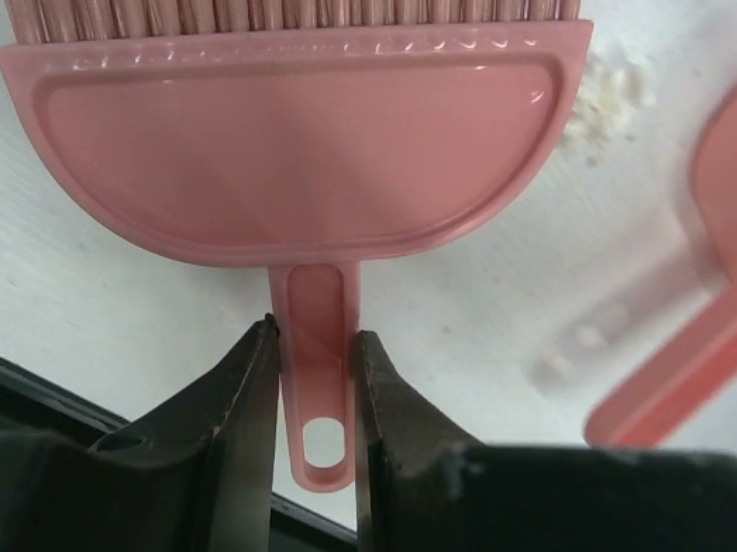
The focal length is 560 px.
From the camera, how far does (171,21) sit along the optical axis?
0.104 metres

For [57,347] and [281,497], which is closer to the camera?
[281,497]

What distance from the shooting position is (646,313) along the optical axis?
0.229 meters

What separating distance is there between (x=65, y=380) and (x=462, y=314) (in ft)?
0.466

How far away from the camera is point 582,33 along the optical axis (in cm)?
11.2

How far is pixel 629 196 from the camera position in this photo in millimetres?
193

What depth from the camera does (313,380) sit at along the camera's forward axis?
0.101m

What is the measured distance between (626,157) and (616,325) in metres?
0.077

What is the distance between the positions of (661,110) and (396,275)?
0.097m

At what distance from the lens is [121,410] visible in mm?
197

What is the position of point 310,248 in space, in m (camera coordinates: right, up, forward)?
(-0.014, 0.007, 0.131)

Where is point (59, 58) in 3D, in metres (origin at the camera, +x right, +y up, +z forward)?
(-0.060, 0.042, 0.102)

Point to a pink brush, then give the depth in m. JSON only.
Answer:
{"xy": [296, 152], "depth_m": 0.118}

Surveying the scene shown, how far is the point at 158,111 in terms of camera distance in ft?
0.362

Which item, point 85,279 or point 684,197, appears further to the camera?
point 684,197

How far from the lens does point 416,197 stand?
128 millimetres

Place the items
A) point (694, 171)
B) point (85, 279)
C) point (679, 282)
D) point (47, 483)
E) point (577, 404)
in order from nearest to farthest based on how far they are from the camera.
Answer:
point (47, 483)
point (85, 279)
point (694, 171)
point (679, 282)
point (577, 404)

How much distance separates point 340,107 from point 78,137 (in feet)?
0.180
